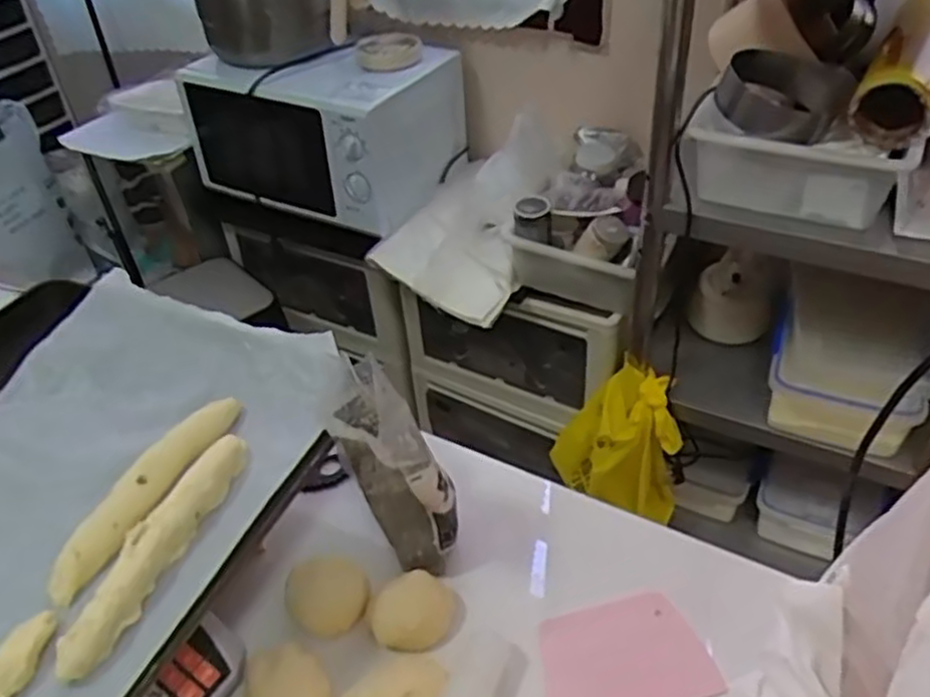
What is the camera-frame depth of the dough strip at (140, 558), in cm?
54.4
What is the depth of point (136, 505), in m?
0.57
